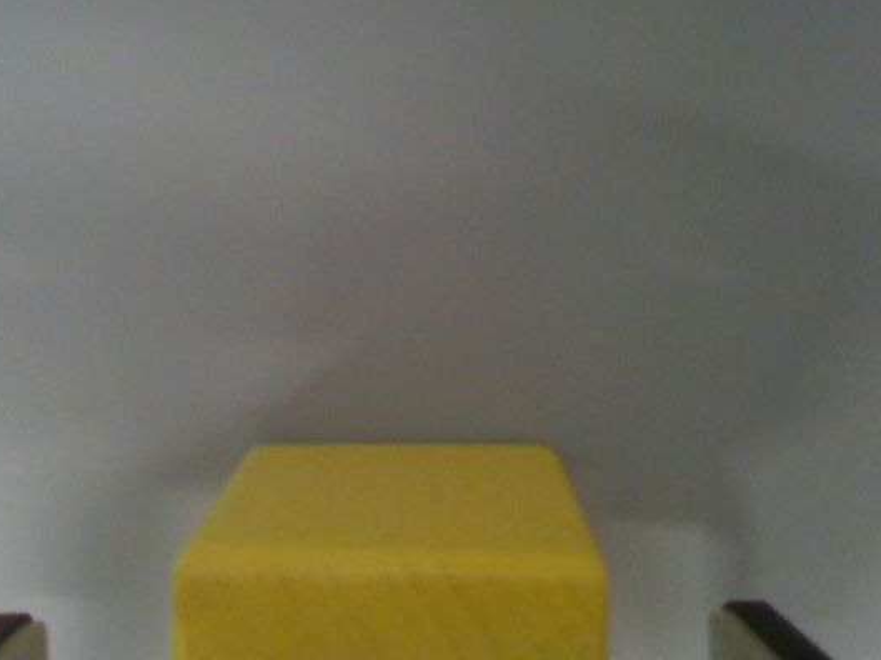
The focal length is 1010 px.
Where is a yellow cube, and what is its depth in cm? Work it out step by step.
Location: (333, 552)
Opposite edges: (184, 552), (597, 552)
Size in the image = 597 - 184 = 413 px
Actual size: about 4.2 cm
Depth = focal length * actual size / size in the image = 1010 * 4.2 / 413 = 10.3 cm
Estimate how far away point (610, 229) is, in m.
0.14
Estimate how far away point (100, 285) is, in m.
0.14
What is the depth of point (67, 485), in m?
0.15
